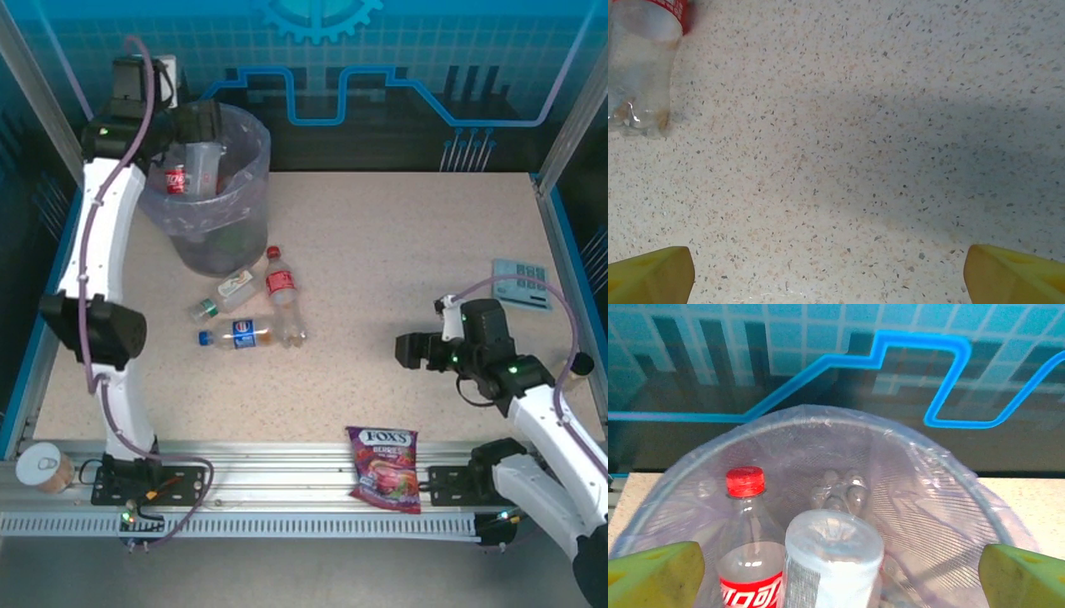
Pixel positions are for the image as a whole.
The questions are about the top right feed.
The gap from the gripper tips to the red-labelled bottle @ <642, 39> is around 27.1 centimetres.
